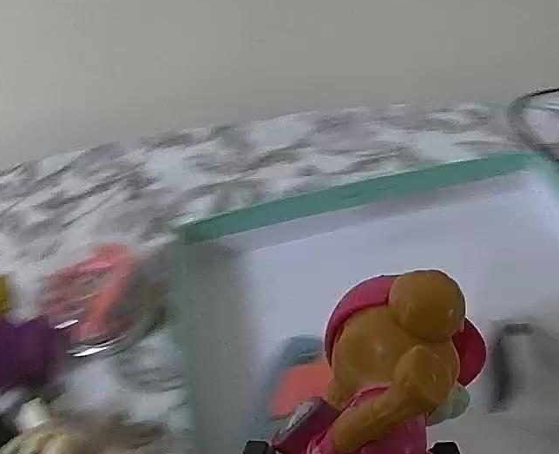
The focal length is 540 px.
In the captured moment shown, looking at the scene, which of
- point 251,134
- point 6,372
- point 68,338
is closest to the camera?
point 6,372

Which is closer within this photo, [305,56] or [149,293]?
[149,293]

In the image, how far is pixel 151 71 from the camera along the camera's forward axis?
46.7cm

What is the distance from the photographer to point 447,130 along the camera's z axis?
1.330 ft

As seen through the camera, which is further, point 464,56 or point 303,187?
point 464,56

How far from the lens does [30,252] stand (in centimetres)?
37.7

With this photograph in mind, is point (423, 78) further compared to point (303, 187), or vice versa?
point (423, 78)

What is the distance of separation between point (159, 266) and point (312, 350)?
136 millimetres

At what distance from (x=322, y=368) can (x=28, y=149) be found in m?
0.433

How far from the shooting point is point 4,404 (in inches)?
10.67

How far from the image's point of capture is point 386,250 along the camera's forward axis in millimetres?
306

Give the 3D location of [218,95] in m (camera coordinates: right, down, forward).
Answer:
(-0.057, -0.121, 0.478)

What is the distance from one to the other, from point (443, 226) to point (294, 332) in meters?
0.115

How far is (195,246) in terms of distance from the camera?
1.034ft

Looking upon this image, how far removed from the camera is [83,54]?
46.0 cm

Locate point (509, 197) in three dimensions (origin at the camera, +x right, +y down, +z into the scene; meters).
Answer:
(0.147, -0.022, 0.324)

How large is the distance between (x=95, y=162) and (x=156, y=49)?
0.374 feet

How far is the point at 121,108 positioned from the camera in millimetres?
489

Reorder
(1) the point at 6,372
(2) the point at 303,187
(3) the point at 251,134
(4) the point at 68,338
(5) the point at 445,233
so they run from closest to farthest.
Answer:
1. (1) the point at 6,372
2. (4) the point at 68,338
3. (5) the point at 445,233
4. (2) the point at 303,187
5. (3) the point at 251,134

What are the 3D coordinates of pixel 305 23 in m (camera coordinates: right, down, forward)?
(0.018, -0.177, 0.440)

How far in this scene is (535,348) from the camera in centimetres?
20.2

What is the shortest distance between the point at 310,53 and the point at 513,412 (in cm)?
35.2

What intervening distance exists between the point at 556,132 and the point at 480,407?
268 millimetres
